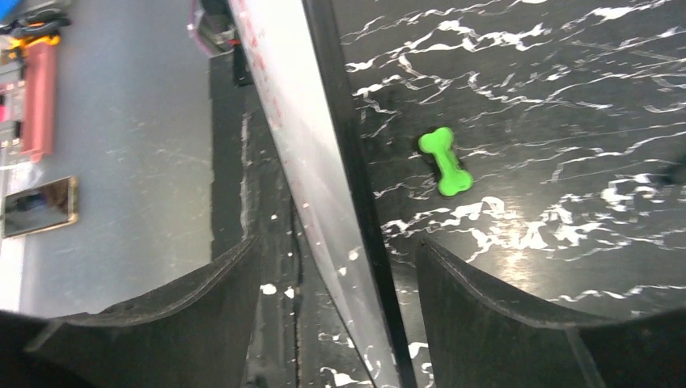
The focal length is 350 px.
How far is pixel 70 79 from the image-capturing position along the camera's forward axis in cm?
60.9

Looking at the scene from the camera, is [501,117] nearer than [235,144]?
Yes

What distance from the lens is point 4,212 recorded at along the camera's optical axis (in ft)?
1.99

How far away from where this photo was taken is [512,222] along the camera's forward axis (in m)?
0.36

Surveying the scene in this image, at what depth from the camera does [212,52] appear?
0.52m

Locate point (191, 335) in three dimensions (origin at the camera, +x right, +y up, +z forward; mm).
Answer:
(-33, -30, 76)

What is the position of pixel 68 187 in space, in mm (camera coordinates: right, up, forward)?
(-446, 16, 562)

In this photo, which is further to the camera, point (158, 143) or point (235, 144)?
point (158, 143)

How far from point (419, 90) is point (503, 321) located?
38.2 cm

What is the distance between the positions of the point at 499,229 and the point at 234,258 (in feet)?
1.06

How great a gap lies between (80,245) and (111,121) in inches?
8.02

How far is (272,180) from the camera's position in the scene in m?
0.46

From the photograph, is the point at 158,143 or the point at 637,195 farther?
the point at 158,143

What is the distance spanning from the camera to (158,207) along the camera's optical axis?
511 millimetres

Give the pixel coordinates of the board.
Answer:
(312,162)

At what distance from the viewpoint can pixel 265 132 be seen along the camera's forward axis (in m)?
0.47

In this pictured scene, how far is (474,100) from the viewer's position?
39.0cm

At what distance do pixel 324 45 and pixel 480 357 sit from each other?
7.7 centimetres
